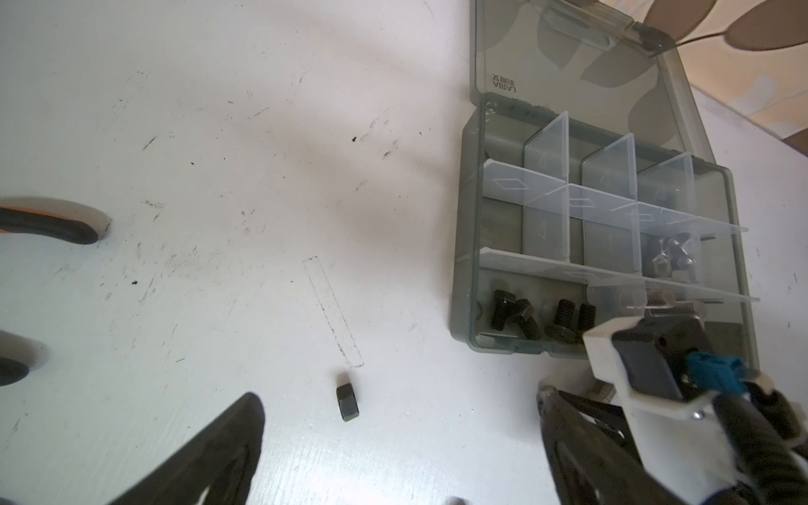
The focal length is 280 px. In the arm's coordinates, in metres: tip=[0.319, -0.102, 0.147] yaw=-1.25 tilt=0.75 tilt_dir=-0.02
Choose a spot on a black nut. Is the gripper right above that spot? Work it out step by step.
Black nut: pixel (347, 402)
Spot straight below the gripper: (352, 359)
Error right in the picture ≈ -0.004 m
Error up in the picture ≈ -0.025 m
Picture right, in the arm's axes = (cos(yaw), sin(yaw)) = (cos(-1.25), sin(-1.25)) = (0.315, -0.949)
Picture up, in the arm's axes = (-sin(yaw), cos(yaw)) = (0.949, 0.315)
Move = error right × picture right + error up × picture up = -0.004 × (0.315, -0.949) + (-0.025) × (0.949, 0.315) = (-0.025, -0.004) m
Target = tip + move = (0.319, -0.102) + (-0.025, -0.004) = (0.294, -0.106) m
Distance to move = √((-0.025)² + (-0.004)²) = 0.025 m
Lined up (within 0.02 m)? 0.025 ≥ 0.02, so no
